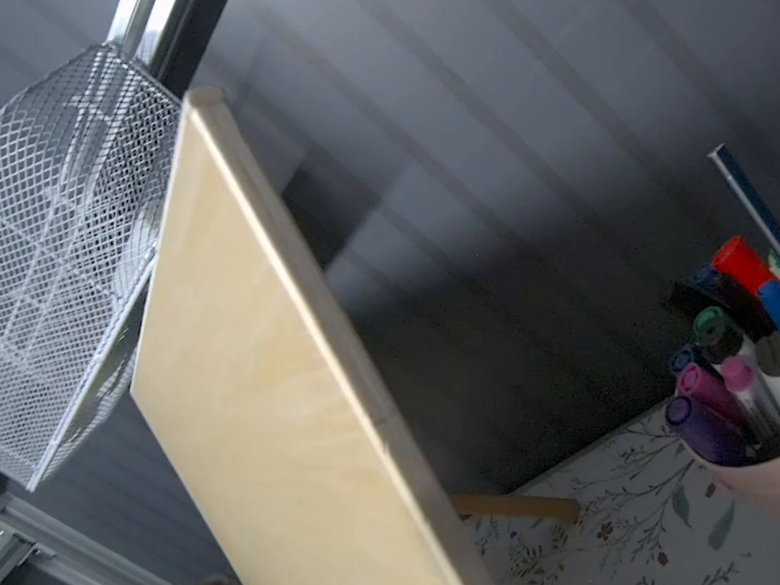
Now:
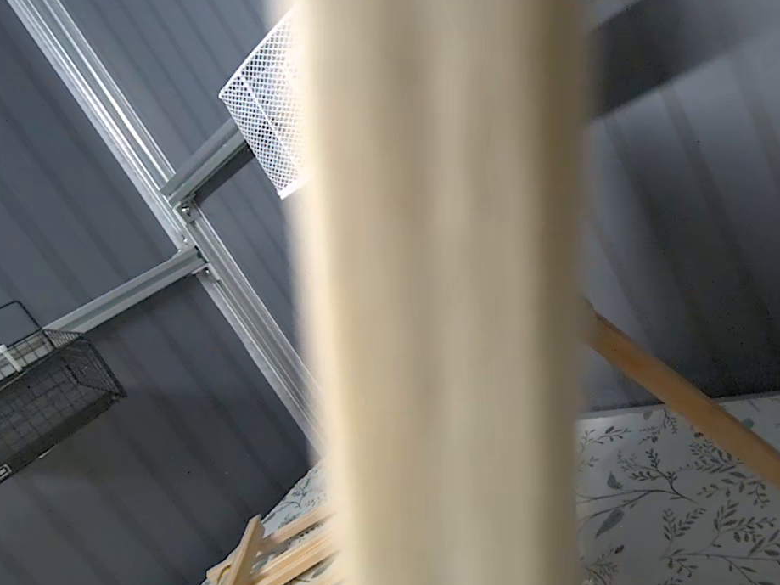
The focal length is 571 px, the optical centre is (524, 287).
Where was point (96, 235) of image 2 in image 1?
out of view
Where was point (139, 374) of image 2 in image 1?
out of view
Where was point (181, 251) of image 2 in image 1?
[0, 545]
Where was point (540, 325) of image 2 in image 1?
moved
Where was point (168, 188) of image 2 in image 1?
out of view
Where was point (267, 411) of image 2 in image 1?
out of view
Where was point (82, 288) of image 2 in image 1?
out of view
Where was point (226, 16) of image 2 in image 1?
out of view
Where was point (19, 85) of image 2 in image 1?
out of view
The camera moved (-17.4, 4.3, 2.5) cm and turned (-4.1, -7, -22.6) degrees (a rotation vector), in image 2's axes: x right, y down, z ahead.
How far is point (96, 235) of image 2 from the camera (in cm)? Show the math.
Same point in image 1: out of view, so can't triangulate
Depth by eye ≈ 82.2 cm
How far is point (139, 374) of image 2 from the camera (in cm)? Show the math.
Same point in image 1: out of view, so can't triangulate
Depth by eye ≈ 82.5 cm
